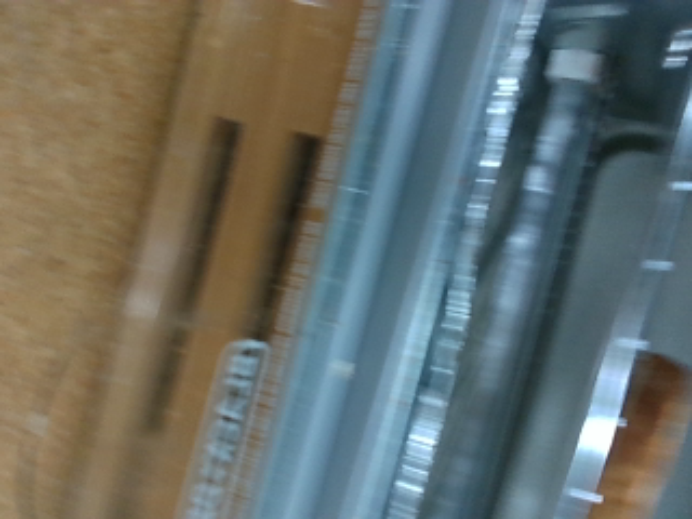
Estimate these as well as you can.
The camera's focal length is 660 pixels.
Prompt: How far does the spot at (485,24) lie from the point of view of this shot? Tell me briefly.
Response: In this image, the depth of the spot at (485,24) is roughly 158mm.

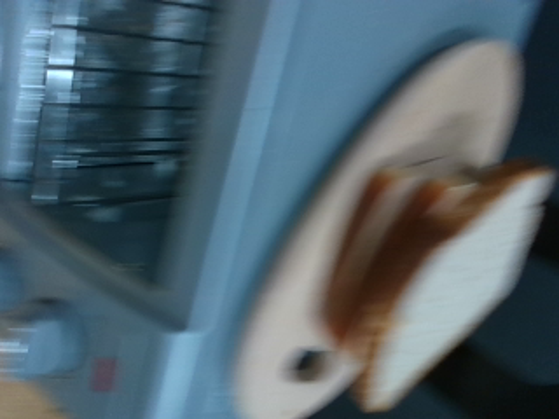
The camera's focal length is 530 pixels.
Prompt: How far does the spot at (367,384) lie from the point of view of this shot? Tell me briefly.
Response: In this image, the depth of the spot at (367,384) is roughly 230mm.

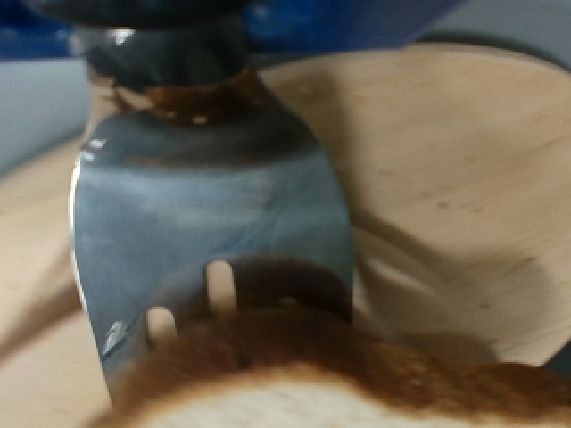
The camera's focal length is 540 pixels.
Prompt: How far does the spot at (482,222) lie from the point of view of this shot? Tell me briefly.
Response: In this image, the depth of the spot at (482,222) is roughly 127mm.

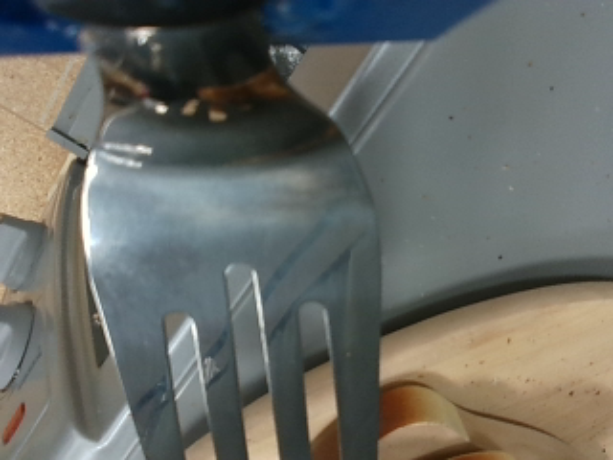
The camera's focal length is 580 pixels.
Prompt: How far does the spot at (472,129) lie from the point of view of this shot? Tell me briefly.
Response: In this image, the depth of the spot at (472,129) is roughly 143mm.

